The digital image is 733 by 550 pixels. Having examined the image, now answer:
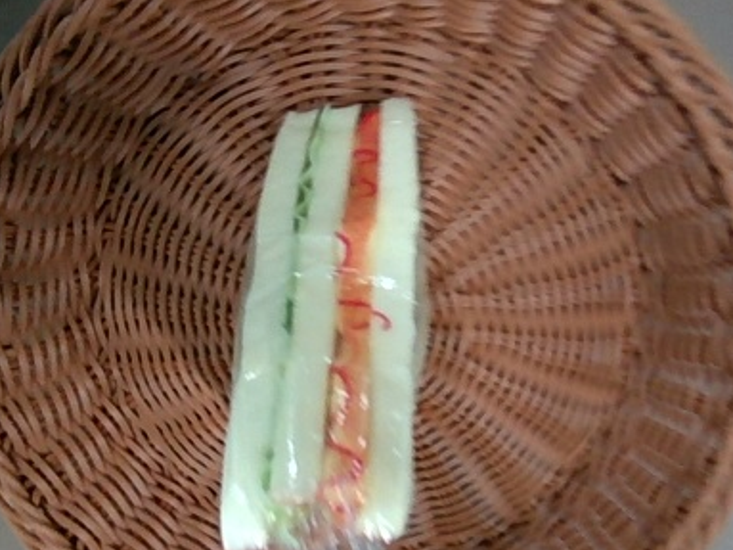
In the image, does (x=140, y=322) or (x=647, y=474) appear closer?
(x=647, y=474)

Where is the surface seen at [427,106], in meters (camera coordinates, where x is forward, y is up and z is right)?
(0.286, 0.064, 0.024)

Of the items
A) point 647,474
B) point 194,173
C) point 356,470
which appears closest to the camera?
point 356,470

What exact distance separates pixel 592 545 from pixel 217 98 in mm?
226

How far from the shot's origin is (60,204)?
0.28m

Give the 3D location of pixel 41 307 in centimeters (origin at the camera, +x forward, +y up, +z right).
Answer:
(29.0, -1.3, -12.3)

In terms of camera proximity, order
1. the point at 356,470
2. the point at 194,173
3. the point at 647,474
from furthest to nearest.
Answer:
the point at 194,173 > the point at 647,474 > the point at 356,470

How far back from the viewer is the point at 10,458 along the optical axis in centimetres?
27.6

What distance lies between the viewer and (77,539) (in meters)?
0.28

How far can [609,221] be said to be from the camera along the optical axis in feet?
0.93

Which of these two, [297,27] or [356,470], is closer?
[356,470]

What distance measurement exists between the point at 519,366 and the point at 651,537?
0.265 feet

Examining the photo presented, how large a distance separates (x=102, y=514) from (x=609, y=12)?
0.26 meters

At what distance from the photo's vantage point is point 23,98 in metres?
0.25

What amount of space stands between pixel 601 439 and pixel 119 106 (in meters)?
0.23

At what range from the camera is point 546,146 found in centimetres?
28.4

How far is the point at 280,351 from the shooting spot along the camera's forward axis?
0.23 meters

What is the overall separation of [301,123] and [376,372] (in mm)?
99

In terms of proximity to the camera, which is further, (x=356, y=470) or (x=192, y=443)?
(x=192, y=443)

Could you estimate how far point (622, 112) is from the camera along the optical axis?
0.26m

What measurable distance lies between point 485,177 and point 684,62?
0.08 metres

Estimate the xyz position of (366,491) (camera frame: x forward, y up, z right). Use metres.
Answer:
(0.226, -0.066, 0.000)

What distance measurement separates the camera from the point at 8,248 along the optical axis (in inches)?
10.79
